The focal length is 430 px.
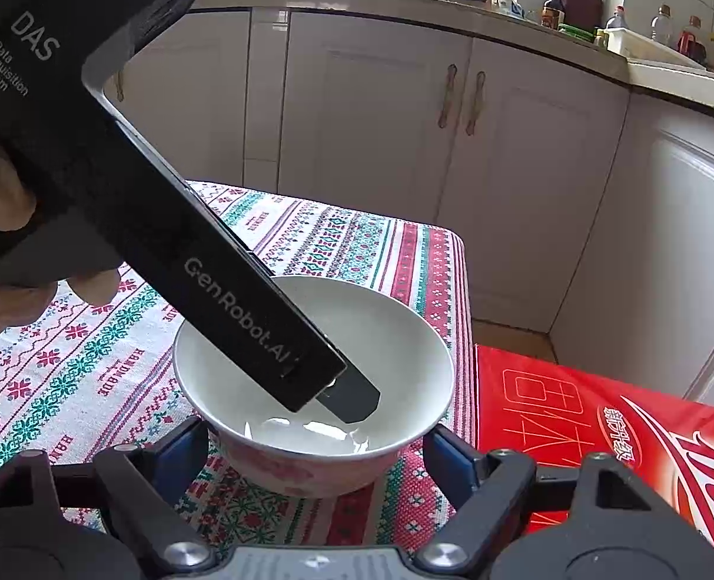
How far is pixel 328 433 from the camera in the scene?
17.4cm

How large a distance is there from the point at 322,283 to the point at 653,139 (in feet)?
2.71

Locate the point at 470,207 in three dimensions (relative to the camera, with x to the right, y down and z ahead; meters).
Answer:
(0.259, -0.189, 0.970)

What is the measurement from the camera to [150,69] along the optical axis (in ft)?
2.85

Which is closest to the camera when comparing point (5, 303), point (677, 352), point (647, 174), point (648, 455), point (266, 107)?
point (5, 303)

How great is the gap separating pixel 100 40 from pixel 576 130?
97.9 centimetres

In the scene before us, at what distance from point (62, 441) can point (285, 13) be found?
35.78 inches

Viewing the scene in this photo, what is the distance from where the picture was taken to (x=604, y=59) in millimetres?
710

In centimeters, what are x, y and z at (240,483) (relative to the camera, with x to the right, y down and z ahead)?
(-4.9, 8.2, 16.8)

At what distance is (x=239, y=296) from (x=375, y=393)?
0.251ft

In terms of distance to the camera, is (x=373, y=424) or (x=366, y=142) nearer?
(x=373, y=424)

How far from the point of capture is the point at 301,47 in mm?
829

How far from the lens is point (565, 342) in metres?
1.00

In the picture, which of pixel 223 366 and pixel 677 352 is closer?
pixel 223 366

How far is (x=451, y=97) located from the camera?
85.0 cm

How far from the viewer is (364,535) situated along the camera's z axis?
0.508 ft

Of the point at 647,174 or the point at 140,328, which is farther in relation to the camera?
the point at 647,174

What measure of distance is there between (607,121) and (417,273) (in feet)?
2.57

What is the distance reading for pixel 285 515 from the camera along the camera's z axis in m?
0.16

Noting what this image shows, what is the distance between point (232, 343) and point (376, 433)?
0.318 ft

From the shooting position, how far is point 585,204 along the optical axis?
3.005 ft

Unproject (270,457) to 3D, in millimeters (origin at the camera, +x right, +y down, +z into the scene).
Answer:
(-25, 49, 119)

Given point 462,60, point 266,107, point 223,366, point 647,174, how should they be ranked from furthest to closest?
1. point 266,107
2. point 462,60
3. point 647,174
4. point 223,366
